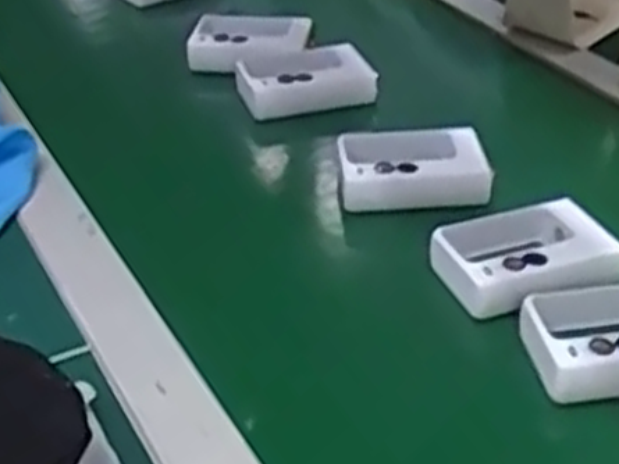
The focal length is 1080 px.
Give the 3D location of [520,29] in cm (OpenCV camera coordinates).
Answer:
(17.6, -16.8, 88.8)

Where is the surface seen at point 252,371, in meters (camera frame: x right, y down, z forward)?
(-0.064, 0.159, 1.231)

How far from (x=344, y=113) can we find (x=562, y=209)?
0.219 meters

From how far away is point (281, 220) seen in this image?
114.2 centimetres

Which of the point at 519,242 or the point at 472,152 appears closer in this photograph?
the point at 519,242

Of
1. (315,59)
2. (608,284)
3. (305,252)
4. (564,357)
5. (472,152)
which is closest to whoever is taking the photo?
(564,357)

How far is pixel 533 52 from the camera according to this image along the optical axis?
0.881 m

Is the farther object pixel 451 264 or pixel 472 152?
pixel 472 152

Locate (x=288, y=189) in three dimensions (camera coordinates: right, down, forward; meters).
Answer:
(-0.021, -0.044, 1.119)

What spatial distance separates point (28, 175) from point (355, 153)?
211 millimetres

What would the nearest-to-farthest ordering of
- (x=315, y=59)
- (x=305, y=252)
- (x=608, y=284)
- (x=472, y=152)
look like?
(x=608, y=284)
(x=472, y=152)
(x=315, y=59)
(x=305, y=252)

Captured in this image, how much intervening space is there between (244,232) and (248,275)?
0.066 metres

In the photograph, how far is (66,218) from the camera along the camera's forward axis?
646 mm

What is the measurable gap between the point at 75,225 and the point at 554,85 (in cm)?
44.5

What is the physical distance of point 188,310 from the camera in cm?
118.0

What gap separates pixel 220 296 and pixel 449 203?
54.3 cm

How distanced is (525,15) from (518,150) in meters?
0.117

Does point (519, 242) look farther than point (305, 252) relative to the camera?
No

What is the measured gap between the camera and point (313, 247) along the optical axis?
3.887ft

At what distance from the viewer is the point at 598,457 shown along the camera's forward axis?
1.836ft

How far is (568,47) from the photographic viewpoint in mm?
856

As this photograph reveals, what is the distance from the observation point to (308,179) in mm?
1120

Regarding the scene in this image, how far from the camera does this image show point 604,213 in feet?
2.776
